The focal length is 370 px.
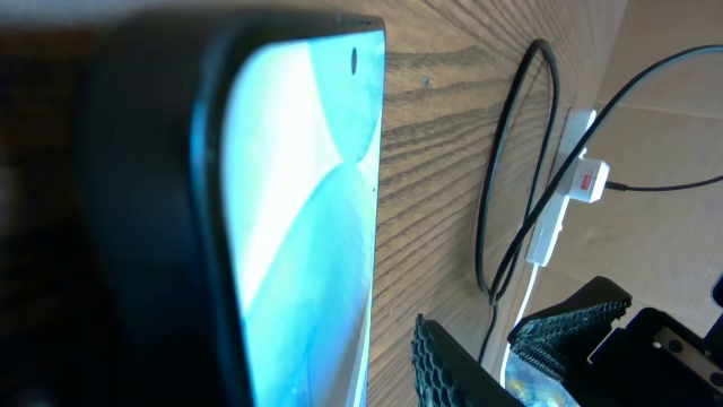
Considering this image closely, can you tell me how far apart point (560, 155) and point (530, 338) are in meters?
0.34

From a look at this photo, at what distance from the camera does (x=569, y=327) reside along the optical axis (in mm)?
187

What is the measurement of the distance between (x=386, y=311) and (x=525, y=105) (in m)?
0.17

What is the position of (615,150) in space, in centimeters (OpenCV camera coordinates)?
(53.1, -11.2, 76.4)

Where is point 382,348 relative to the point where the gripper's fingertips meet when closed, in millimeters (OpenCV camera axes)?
(9, 27, 58)

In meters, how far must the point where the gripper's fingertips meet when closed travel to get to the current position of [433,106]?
0.08

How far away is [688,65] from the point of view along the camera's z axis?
68.5 centimetres

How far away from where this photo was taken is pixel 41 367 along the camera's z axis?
5.0 cm

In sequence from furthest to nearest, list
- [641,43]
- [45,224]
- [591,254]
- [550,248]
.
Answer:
[591,254] → [641,43] → [550,248] → [45,224]

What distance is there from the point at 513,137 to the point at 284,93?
20.8 cm

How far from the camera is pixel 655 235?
74.6cm

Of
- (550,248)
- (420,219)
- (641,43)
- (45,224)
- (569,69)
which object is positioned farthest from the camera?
(641,43)

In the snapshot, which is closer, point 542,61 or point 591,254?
point 542,61

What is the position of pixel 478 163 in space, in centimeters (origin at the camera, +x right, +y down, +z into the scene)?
(6.0, -2.1, 18.9)

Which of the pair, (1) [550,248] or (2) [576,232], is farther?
(2) [576,232]

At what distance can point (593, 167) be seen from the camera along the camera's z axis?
42.7 cm

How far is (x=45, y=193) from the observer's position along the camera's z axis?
0.04 m

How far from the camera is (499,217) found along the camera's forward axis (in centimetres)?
27.3

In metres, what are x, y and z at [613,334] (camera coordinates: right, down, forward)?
(0.146, 0.075, 0.211)

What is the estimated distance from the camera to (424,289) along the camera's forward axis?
17.5 centimetres

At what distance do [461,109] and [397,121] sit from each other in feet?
0.17

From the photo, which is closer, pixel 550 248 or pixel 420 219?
pixel 420 219

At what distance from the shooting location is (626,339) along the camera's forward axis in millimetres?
207

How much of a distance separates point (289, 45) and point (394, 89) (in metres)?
0.05

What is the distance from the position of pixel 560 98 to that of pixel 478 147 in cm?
23.9

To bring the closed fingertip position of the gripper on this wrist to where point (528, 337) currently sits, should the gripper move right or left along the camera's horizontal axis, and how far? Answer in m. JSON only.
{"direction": "right", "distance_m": 0.081}

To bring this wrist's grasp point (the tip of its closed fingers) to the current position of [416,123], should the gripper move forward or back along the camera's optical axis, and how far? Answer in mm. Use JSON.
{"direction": "forward", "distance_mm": 25}
